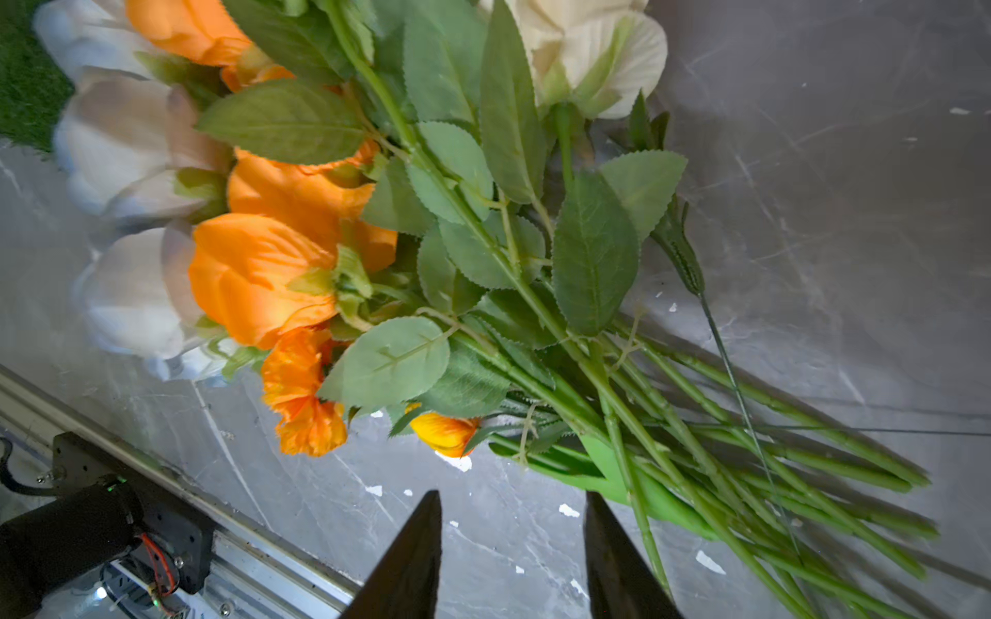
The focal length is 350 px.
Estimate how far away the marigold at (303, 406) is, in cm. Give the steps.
Actual size ~ 5.6 cm
Edge pixels: (294, 329), (310, 455)
Size in the image = sqrt((310 - 294)**2 + (455 - 329)**2) = 127 px
Distance = focal length * actual size / size in the image = 350 * 5.6 / 127 = 15.4 cm
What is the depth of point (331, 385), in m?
0.142
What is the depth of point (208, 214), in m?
0.173
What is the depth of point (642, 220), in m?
0.142
